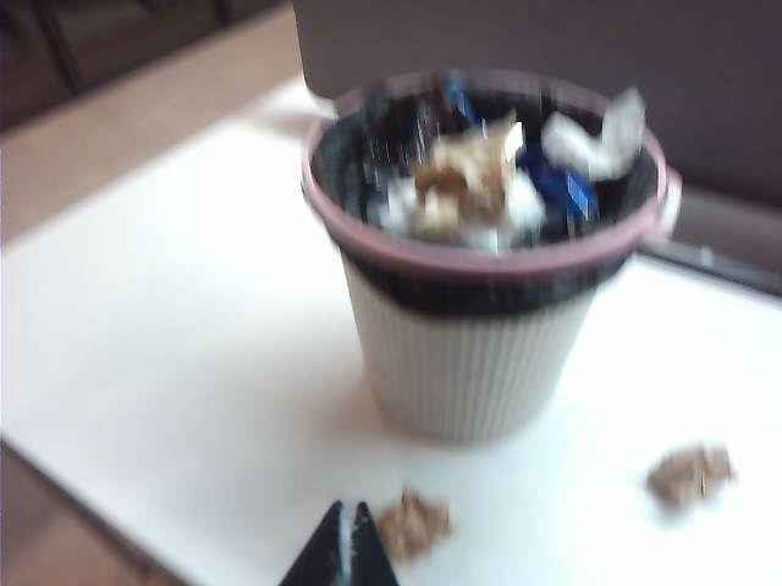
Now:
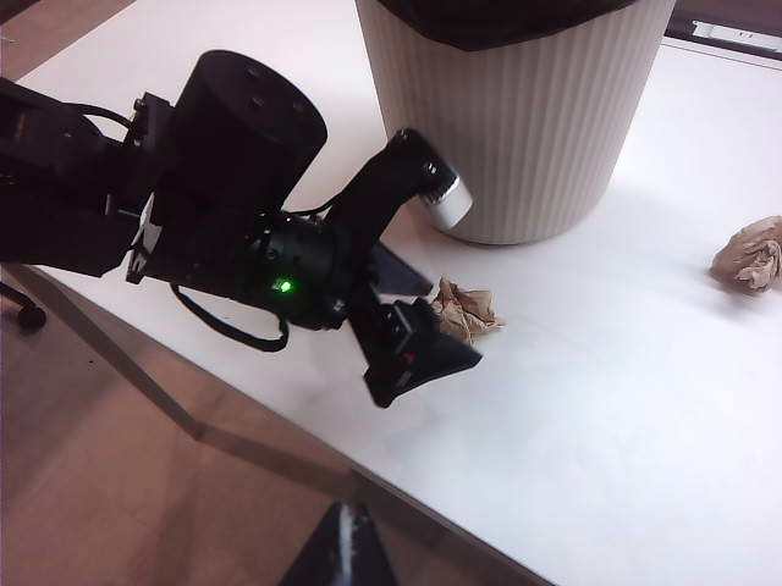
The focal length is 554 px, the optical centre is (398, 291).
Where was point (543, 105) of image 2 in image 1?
[494, 357]
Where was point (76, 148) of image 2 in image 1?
moved
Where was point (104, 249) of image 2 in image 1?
moved
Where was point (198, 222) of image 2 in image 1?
moved
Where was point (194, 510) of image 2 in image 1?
out of view
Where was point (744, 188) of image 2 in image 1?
[673, 399]
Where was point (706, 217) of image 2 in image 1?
[641, 427]
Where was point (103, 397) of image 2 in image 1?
[44, 530]
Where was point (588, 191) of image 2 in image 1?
[536, 404]
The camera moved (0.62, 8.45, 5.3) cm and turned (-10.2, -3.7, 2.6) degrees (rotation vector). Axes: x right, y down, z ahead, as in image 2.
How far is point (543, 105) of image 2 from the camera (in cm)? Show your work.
In image 1: (494, 357)
Lens distortion: small
Without the rotation = (494, 357) rotated by (10.2, 3.7, -2.6) degrees = (532, 253)
Parallax in y = 253 - 105 = 148 px
Pixels from centre = 253 - 291 = -38 px
Depth = (focal length · move down - pixels from centre · move ahead) / parallax = (554 · 8.45 - (-38) · 5.3) / 148 = (4681.3 - (-201.4)) / 148 = 4882.7 / 148 = 33.0 cm
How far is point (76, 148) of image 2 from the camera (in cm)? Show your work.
In image 1: it moved, so can't triangulate
Depth by eye ≈ 23.7 cm
